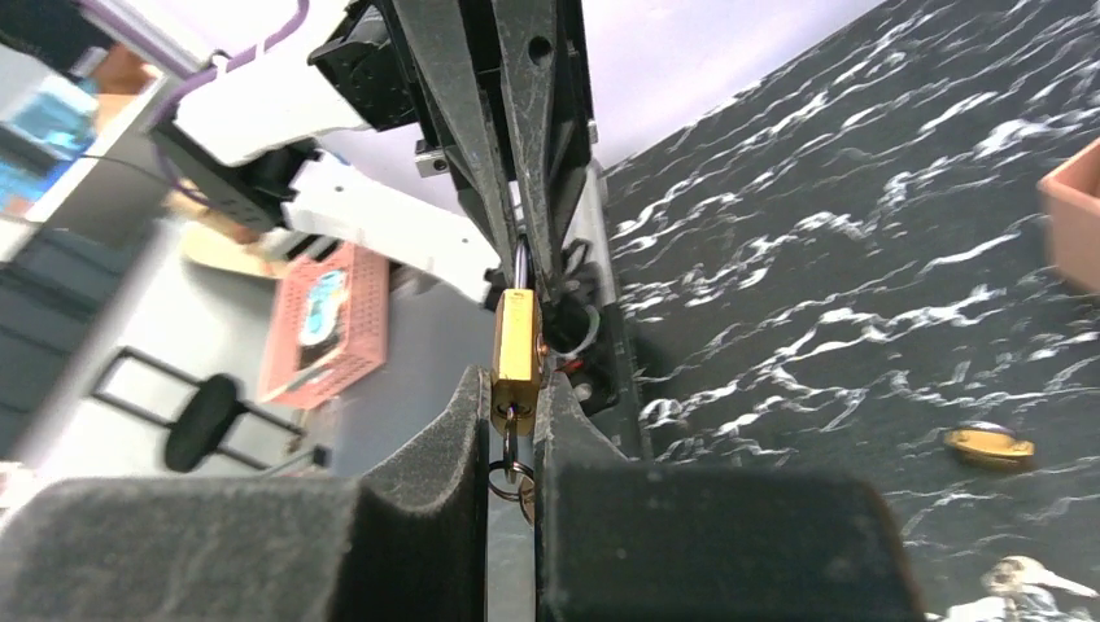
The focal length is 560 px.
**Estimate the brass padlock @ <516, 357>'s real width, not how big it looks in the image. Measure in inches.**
0.4 inches

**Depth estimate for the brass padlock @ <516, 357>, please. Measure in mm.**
128 millimeters

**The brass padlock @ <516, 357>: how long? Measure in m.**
0.029 meters

